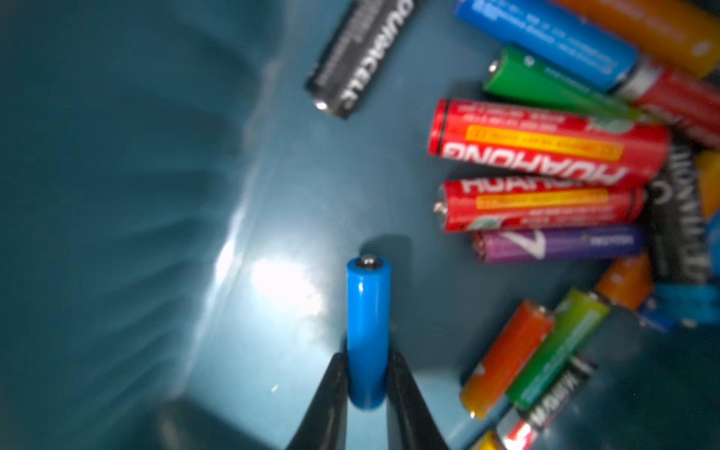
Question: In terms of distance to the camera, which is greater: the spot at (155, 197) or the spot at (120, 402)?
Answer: It would be the spot at (120, 402).

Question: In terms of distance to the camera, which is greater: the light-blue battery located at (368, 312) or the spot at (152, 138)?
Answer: It would be the light-blue battery located at (368, 312).

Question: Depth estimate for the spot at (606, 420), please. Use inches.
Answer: 3.0 in.

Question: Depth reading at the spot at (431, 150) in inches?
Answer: Roughly 2.6 in from the viewpoint.

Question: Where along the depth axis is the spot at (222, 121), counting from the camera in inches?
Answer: Estimated at 2.8 in.

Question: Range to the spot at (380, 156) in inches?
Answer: It's roughly 3.0 in from the lens.

